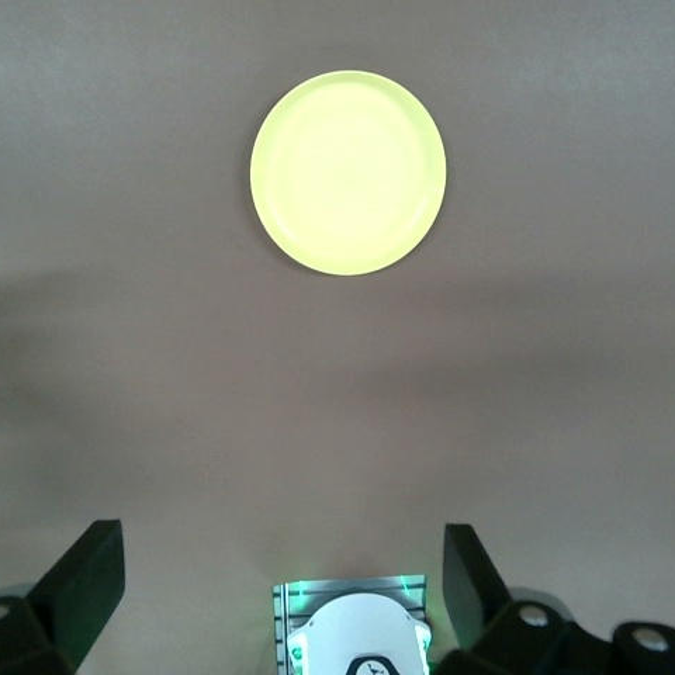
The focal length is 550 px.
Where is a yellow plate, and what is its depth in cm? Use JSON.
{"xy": [349, 172], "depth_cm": 52.0}
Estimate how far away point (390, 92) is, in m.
0.50
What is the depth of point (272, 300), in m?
0.55
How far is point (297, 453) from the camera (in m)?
0.60
